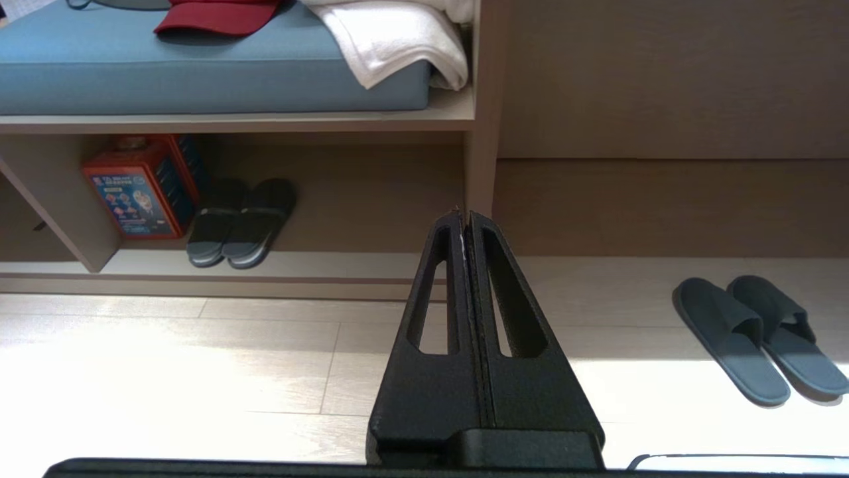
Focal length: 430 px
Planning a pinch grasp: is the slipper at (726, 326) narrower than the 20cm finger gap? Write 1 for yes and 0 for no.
1
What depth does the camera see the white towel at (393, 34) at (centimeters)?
59.4
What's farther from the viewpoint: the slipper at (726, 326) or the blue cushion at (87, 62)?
slipper
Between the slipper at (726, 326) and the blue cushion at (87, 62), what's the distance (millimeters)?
1150
